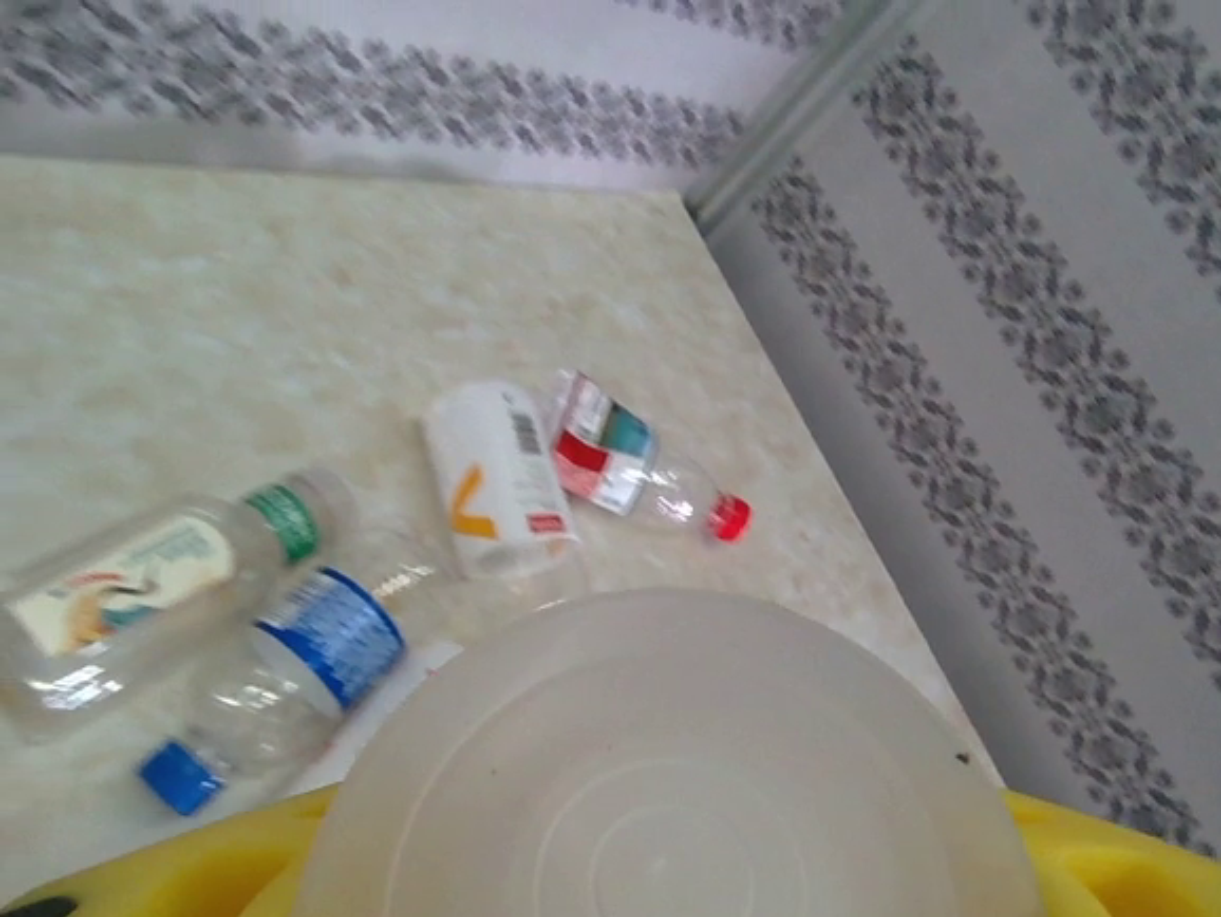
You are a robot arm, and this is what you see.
how far is the white-capped bottle at (x=100, y=618) from the blue-capped bottle at (x=269, y=696) in real life
(in centimetres)
Answer:
Somewhere around 7.2 cm.
Find the true width of the blue-capped bottle at (x=269, y=696). (in centimetres)
Answer:
Around 5.8 cm, I'd say.
distance camera the blue-capped bottle at (x=269, y=696)
(in centimetres)
Answer:
The depth is 35.4 cm.
